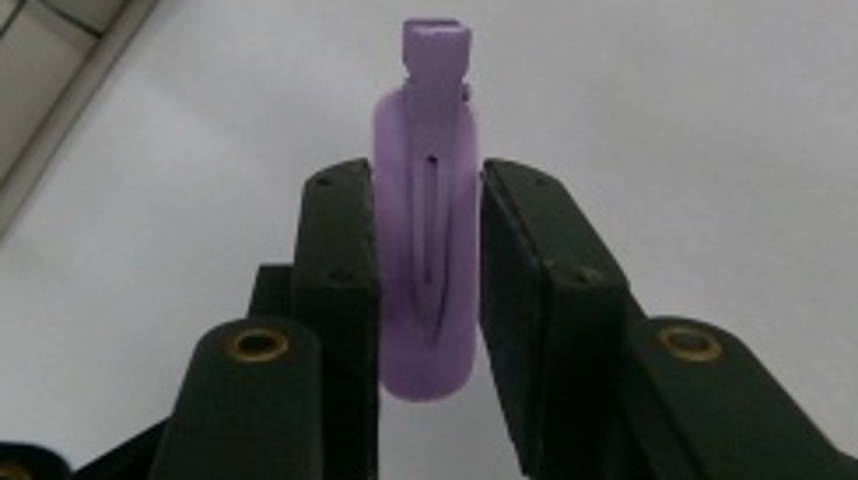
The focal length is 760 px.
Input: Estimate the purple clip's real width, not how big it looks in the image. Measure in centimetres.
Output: Measured across, the purple clip comes to 1.2 cm.
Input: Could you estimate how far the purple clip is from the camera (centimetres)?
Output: From where the picture was taken, the purple clip is about 8.8 cm away.
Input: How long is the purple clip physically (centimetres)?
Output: The longest measurement of the purple clip is around 4.4 cm.
